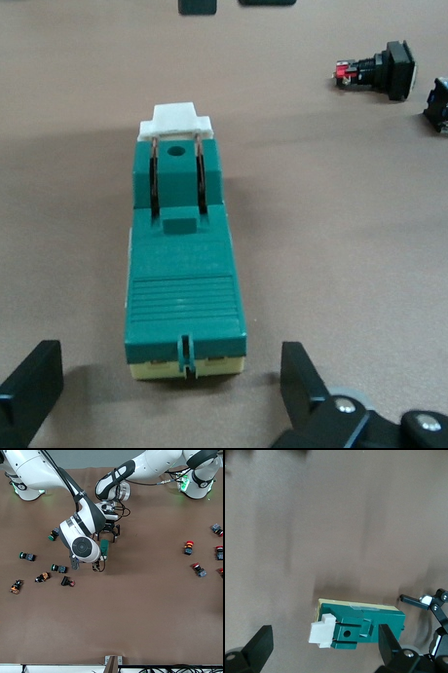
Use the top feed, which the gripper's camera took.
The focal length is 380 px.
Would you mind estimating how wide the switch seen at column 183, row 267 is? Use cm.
~4.4 cm.

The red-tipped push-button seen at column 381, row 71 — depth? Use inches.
~12.7 in.

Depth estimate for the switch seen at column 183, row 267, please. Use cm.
~15.1 cm.

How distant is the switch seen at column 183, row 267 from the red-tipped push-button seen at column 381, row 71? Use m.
~0.280 m.

